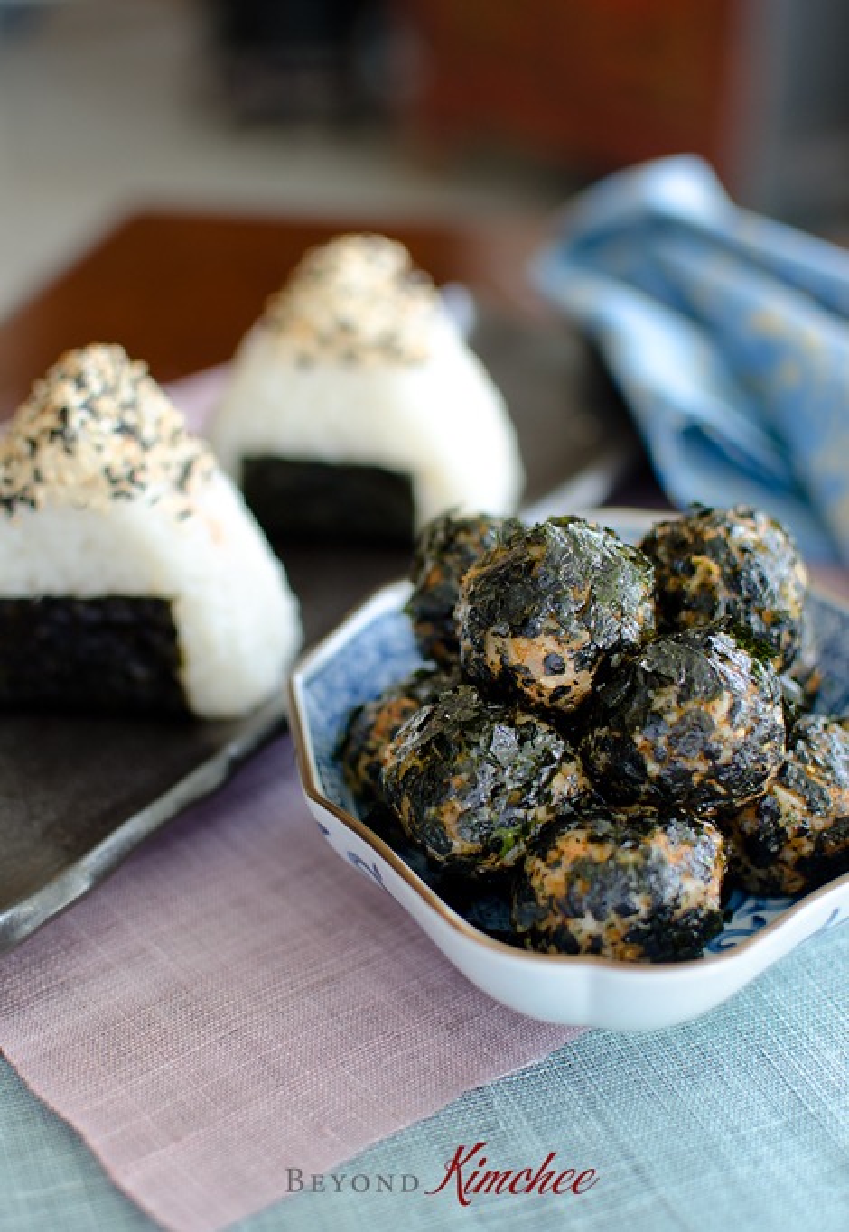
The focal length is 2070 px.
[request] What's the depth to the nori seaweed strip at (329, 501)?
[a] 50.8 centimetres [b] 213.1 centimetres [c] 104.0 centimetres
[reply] a
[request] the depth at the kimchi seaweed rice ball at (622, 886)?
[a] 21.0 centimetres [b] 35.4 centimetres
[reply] b
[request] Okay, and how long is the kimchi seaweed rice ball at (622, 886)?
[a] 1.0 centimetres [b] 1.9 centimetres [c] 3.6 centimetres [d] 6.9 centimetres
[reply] c
